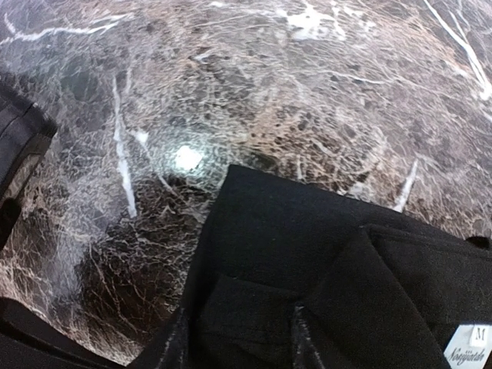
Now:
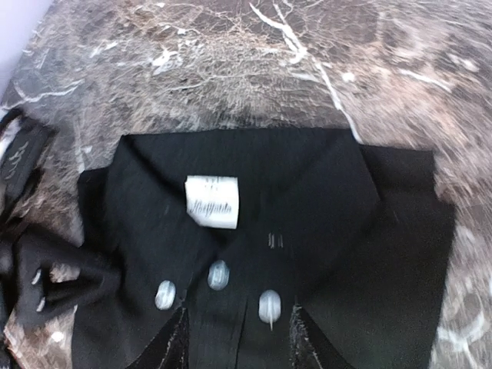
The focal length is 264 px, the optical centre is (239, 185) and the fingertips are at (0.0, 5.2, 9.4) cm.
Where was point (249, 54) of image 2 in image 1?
[439, 65]
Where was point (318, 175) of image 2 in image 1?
out of view
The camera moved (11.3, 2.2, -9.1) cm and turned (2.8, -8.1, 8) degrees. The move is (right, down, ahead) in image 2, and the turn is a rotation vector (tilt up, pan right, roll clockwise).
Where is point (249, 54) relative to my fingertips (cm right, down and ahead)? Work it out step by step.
In image 1: (439, 65)
Lens distortion: too large to triangulate
Estimated depth ≈ 19.1 cm
Right of the camera ≈ 0.8 cm
Down from the camera ≈ -10.3 cm
Offset = (right, down, depth) − fingertips = (0.8, -10.3, 19.1) − (0.0, 5.2, 9.4) = (0.8, -15.5, 9.7) cm
Between the fingers? no
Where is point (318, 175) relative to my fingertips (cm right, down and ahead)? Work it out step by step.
In image 1: out of view, so can't triangulate
Estimated depth ≈ 14.9 cm
Right of the camera = (x − centre x) × depth / focal length = (318 − 239) × 14.9 / 264 = 4.5 cm
Down from the camera = (y − centre y) × depth / focal length = (175 − 185) × 14.9 / 264 = -0.6 cm
Offset = (right, down, depth) − fingertips = (4.5, -0.6, 14.9) − (0.0, 5.2, 9.4) = (4.5, -5.8, 5.5) cm
Between the fingers? no
